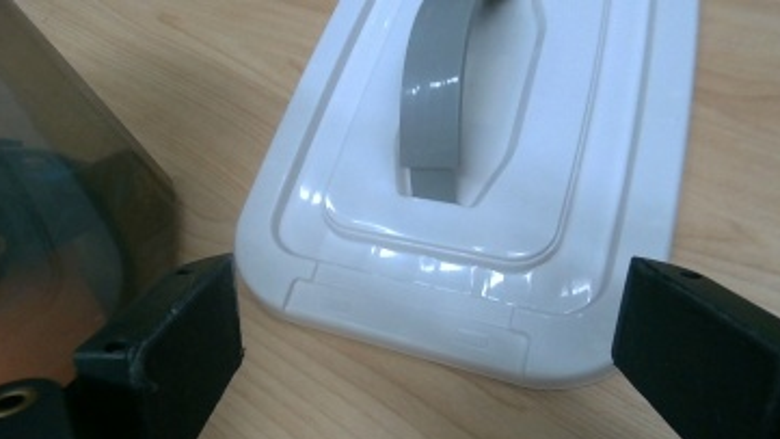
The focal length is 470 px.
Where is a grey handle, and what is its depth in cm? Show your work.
Position in the image: (437, 98)
Opposite edges: (402, 94), (460, 101)
Size in pixels = sqrt((460 - 402)^2 + (101 - 94)^2) = 58 px
Actual size ≈ 2.3 cm
Depth = focal length * actual size / size in pixels = 470 * 2.3 / 58 = 18.6 cm
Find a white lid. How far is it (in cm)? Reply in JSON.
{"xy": [485, 195], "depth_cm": 18.6}
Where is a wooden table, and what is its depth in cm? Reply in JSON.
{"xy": [765, 141], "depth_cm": 17.8}
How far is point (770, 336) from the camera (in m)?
0.066
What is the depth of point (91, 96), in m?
0.182
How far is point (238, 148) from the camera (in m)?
0.239
